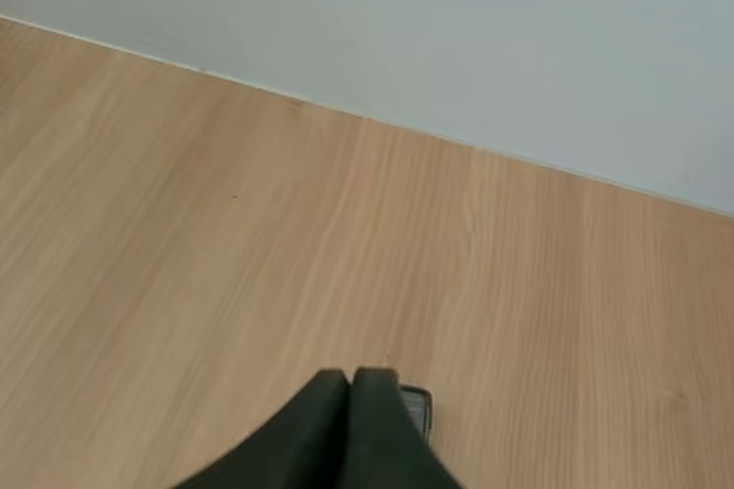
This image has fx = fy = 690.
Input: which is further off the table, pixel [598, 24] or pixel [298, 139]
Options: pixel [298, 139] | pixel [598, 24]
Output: pixel [598, 24]
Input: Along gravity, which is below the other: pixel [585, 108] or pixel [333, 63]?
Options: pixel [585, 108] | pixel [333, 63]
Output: pixel [333, 63]
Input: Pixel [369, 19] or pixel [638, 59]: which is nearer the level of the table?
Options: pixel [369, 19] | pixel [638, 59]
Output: pixel [369, 19]
